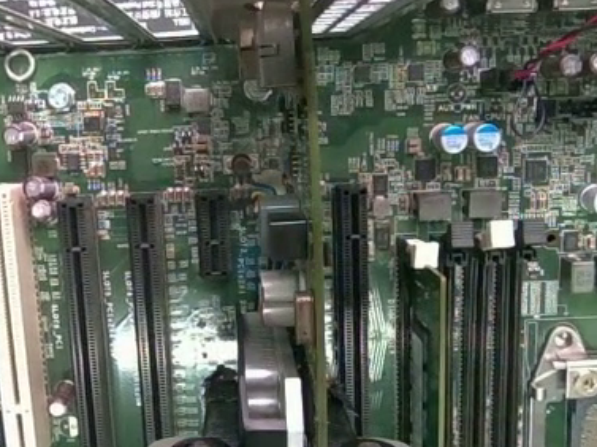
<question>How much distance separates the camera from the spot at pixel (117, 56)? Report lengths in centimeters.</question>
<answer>17.6 cm</answer>
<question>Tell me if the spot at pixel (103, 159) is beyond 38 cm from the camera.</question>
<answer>no</answer>
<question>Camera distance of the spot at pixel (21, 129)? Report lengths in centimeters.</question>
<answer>16.8 cm</answer>
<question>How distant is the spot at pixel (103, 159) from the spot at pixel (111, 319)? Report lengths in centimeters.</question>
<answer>4.9 cm</answer>
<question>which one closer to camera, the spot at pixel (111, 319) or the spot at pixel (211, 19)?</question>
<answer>the spot at pixel (211, 19)</answer>
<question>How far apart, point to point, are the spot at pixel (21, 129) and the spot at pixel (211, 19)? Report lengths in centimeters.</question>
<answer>7.3 cm</answer>
